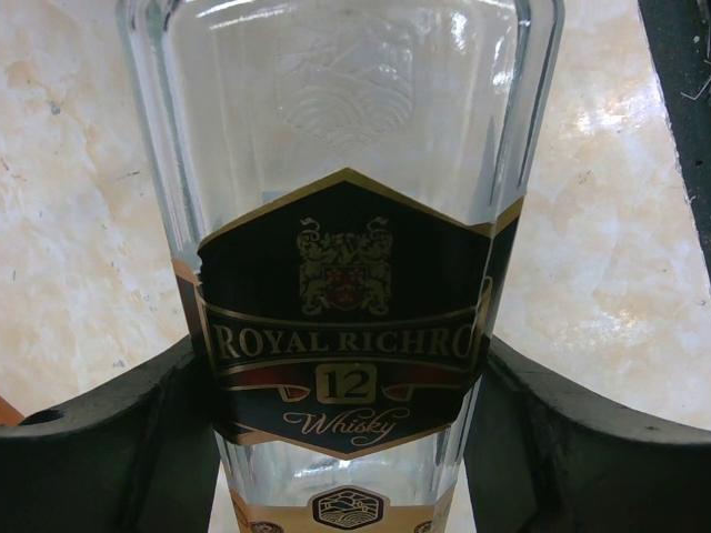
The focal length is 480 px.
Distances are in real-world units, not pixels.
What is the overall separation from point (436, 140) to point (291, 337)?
42 millimetres

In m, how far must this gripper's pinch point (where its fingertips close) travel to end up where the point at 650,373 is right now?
0.141

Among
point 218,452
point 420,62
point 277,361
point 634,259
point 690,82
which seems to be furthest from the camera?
point 634,259

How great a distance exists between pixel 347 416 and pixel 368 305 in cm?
2.6

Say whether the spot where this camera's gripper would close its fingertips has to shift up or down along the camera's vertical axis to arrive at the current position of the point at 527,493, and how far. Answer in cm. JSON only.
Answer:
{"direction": "down", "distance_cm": 2.1}

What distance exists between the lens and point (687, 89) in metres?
0.170

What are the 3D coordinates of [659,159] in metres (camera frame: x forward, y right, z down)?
(0.179, 0.112, -0.040)

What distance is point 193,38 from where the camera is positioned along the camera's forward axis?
0.062 metres

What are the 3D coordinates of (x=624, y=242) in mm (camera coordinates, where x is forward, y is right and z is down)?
(191, 106, -9)

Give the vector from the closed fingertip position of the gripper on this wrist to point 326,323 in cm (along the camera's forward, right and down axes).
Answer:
(-6.4, -0.1, -0.9)

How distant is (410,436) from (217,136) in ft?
0.233

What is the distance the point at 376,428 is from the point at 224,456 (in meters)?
0.036

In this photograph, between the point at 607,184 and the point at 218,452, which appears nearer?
the point at 218,452

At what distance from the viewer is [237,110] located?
0.067 m

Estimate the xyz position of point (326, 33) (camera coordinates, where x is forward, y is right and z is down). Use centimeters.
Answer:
(6.1, -0.4, -3.0)

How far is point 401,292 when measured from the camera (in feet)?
0.269

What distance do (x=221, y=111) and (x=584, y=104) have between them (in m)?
0.159

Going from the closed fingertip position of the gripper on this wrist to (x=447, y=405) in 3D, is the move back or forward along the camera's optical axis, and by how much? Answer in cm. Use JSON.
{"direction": "back", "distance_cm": 5.0}

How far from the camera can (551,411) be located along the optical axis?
79 millimetres

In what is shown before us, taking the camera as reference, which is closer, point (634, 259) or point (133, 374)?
point (133, 374)

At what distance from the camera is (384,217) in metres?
0.075

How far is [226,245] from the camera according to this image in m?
0.078

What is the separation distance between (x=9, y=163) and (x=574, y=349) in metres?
0.321

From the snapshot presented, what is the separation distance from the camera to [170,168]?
0.245 ft

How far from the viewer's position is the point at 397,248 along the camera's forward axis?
7.8cm

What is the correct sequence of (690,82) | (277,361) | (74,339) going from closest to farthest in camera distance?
(277,361) → (690,82) → (74,339)

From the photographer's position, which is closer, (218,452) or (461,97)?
(461,97)
